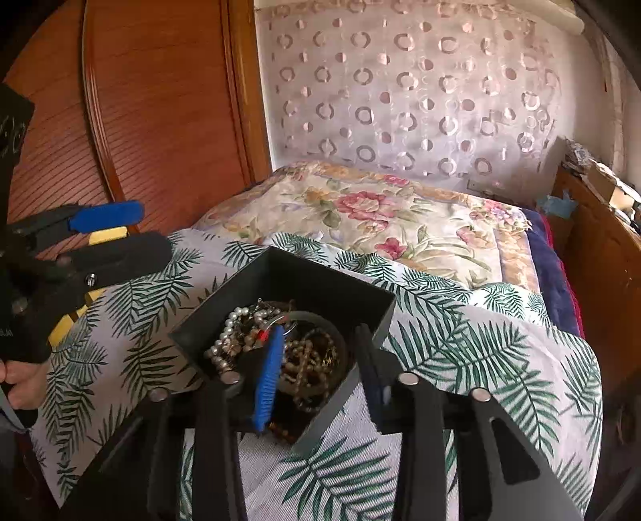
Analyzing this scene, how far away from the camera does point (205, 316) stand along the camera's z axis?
0.186 metres

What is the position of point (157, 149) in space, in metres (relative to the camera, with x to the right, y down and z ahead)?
(-0.616, -0.458, 0.704)

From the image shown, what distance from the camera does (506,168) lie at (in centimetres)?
132.2

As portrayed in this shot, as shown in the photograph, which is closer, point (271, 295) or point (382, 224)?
point (271, 295)

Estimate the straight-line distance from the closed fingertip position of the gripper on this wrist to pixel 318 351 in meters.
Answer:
0.066

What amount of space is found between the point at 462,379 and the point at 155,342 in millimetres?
304

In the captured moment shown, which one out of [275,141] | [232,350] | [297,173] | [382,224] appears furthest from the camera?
[275,141]

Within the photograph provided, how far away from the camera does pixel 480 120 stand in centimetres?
121.6

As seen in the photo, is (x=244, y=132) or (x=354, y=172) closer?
(x=244, y=132)

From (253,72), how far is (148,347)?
86.15 inches

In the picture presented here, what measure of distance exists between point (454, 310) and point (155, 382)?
30.5 centimetres

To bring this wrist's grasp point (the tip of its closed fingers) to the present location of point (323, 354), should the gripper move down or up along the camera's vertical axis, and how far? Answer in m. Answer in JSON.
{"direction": "down", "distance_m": 0.030}

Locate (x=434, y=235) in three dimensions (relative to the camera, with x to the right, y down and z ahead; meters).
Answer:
(0.408, -0.124, 0.804)

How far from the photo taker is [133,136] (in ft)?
1.919

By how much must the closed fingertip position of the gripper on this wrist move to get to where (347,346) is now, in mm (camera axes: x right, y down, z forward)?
(20, 23, 56)

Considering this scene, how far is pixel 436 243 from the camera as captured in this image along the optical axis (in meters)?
0.763

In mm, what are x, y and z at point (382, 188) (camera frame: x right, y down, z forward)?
(302, -390, 1104)

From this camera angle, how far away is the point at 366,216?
0.907 metres

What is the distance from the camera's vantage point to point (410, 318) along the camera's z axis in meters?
0.221

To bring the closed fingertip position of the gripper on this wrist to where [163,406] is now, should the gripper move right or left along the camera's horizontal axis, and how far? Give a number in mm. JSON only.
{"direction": "left", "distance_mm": 49}

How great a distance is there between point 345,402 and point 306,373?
0.038 meters

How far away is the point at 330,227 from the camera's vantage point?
2.805 ft

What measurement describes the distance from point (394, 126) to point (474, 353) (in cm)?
183.5

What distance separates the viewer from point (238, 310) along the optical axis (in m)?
0.211

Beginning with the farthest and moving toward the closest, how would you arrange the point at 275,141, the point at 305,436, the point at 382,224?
the point at 275,141
the point at 382,224
the point at 305,436

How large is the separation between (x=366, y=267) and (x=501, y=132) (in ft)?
5.279

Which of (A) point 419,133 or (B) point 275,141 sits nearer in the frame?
(A) point 419,133
